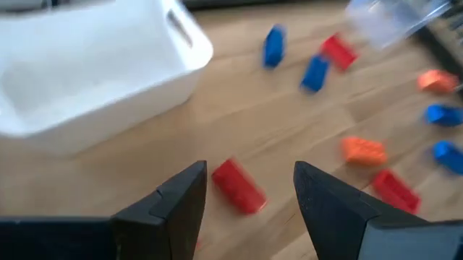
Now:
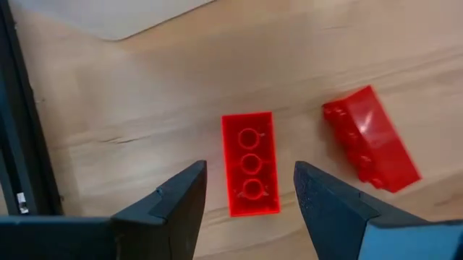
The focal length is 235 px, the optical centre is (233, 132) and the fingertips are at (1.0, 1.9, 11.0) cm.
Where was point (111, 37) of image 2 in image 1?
[67, 152]
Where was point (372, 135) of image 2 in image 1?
[239, 184]
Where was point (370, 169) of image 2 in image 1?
[244, 204]
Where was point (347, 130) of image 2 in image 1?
[227, 185]
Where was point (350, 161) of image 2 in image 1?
[235, 204]
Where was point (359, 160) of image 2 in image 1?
[239, 201]
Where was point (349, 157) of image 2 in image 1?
[234, 202]
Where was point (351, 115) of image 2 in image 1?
[227, 175]
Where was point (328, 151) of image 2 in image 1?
[221, 203]
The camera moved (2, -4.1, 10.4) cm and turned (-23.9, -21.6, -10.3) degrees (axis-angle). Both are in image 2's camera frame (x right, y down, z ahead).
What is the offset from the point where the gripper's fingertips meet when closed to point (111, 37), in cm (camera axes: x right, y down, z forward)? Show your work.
In image 1: (67, 152)
Lens distortion: small
With the camera's turn undone = (67, 152) rotated by (23.9, 21.6, 10.3) degrees = (177, 35)
Shift in x = 177 - 111 = 66 px
Pixels from centre = 177 - 233 = -56 px
Depth = (focal length * move right - pixels from centre * move ahead) / shift = (235 * 2 - (-56) * 10.4) / 66 = (470 - (-582.4)) / 66 = 1052.4 / 66 = 15.9 cm
Right of the camera: about -8.4 cm
Down from the camera: about -6.5 cm
From the fingertips = (right, down, depth) - fingertips = (-8.4, -6.5, 15.9) - (1.0, 1.9, 11.0) = (-9.4, -8.4, 4.9) cm
Would the fingertips close on that exact spot? no
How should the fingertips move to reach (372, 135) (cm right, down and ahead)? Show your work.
In image 1: (239, 184)
Lens distortion: small
With the camera's turn undone = (239, 184) rotated by (23.9, 21.6, 10.3) degrees = (332, 93)
Shift in y = 93 - 135 = -42 px
Pixels from centre = 93 - 132 = -39 px
Depth = (focal length * move down - pixels from centre * move ahead) / shift = (235 * (-4.1) - (-39) * 10.4) / (-42) = (-963.5 - (-405.6)) / (-42) = -557.9 / (-42) = 13.3 cm
Right of the camera = (x - centre x) * depth / focal length = (372 - 233) * 13.3 / 235 = 7.9 cm
Down from the camera = (y - centre y) * depth / focal length = (135 - 132) * 13.3 / 235 = 0.2 cm
From the fingertips = (right, down, depth) - fingertips = (7.9, 0.2, 13.3) - (1.0, 1.9, 11.0) = (6.9, -1.7, 2.3) cm
Would the fingertips close on that exact spot? no
